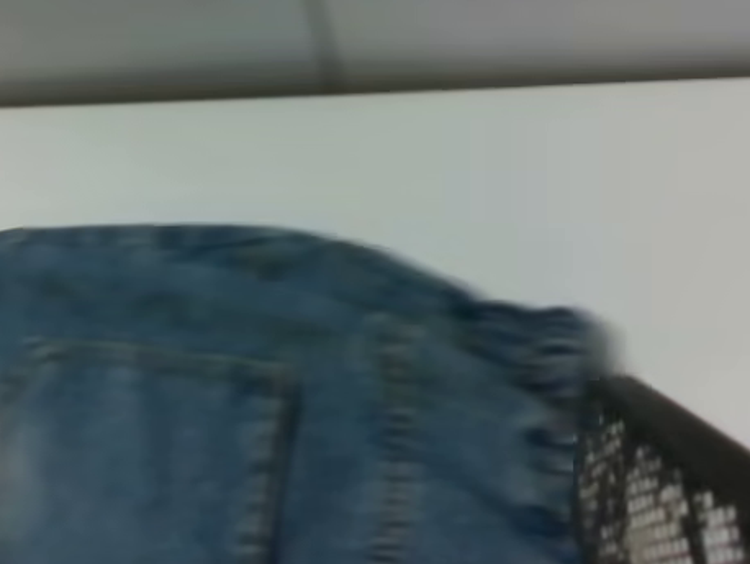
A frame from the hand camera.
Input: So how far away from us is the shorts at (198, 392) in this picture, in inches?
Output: 15 inches or so.
